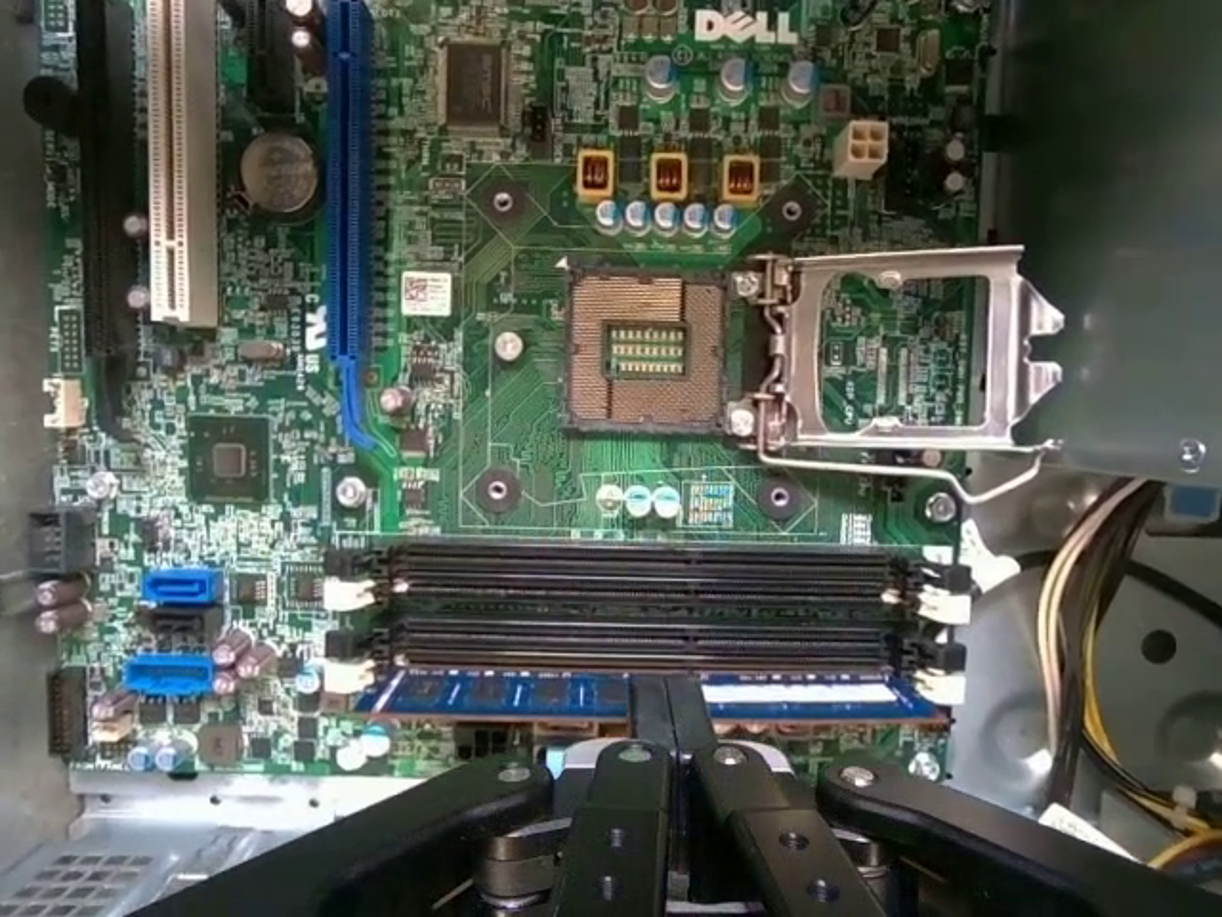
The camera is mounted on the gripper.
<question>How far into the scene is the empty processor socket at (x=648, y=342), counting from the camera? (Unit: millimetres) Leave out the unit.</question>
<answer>197</answer>
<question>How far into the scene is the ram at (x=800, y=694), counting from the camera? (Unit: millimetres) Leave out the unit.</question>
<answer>180</answer>
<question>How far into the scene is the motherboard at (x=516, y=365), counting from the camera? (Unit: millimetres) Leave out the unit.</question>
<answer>198</answer>
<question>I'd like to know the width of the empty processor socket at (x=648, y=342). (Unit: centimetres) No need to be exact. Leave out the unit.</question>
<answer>4</answer>
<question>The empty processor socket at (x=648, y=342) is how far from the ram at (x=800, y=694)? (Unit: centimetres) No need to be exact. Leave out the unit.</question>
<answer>10</answer>
